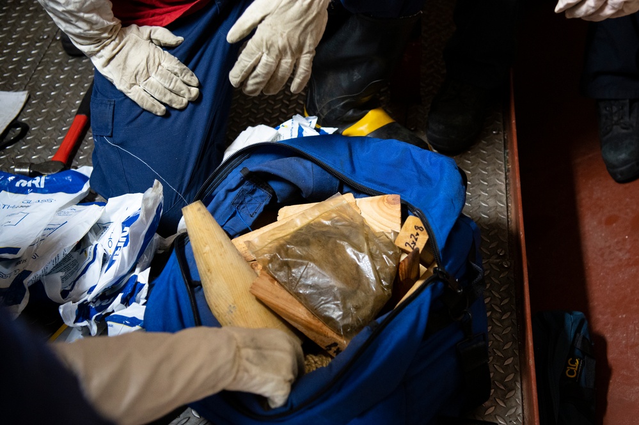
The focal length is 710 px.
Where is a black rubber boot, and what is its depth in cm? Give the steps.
Location: (358, 75)
Edges: (354, 135), (362, 15)
Apparent span = sqrt((362 - 354)^2 + (135 - 15)^2) = 120 px
Actual span ≈ 27.0 cm
Depth = focal length * actual span / apparent span = 710 * 27.0 / 120 = 159.8 cm
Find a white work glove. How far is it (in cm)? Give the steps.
Location: (179, 369)
Edges: (75, 374), (302, 359)
Apparent span = sqrt((302 - 75)^2 + (374 - 359)^2) = 227 px
Actual span ≈ 29.3 cm
Depth = focal length * actual span / apparent span = 710 * 29.3 / 227 = 91.6 cm
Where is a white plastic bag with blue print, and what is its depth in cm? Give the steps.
Location: (107, 259)
Edges: (64, 321), (160, 184)
Apparent span = sqrt((160 - 64)^2 + (321 - 184)^2) = 167 px
Actual span ≈ 31.7 cm
Depth = focal length * actual span / apparent span = 710 * 31.7 / 167 = 134.8 cm
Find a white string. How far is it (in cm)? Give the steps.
Location: (148, 167)
Edges: (102, 136), (188, 202)
Apparent span = sqrt((188 - 102)^2 + (202 - 136)^2) = 108 px
Actual span ≈ 23.2 cm
Depth = focal length * actual span / apparent span = 710 * 23.2 / 108 = 152.5 cm
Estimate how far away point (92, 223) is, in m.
1.39
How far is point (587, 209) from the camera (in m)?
1.81
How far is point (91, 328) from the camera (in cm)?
134.7
